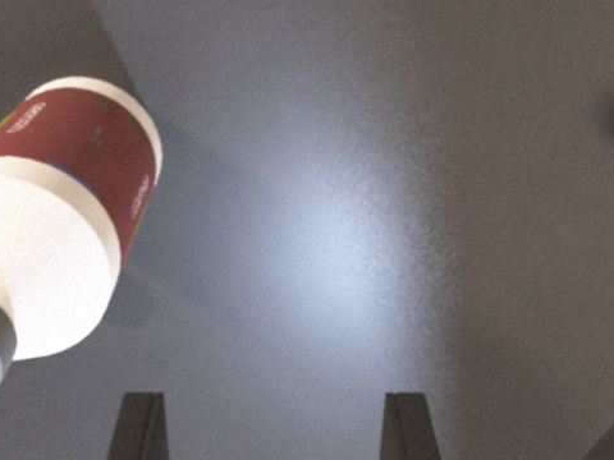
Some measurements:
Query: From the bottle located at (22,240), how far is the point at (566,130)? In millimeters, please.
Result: About 235 mm.
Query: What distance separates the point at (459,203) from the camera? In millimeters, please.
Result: About 350 mm.
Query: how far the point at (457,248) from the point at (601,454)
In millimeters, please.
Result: About 1168 mm.
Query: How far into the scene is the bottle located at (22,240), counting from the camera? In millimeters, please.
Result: About 215 mm.
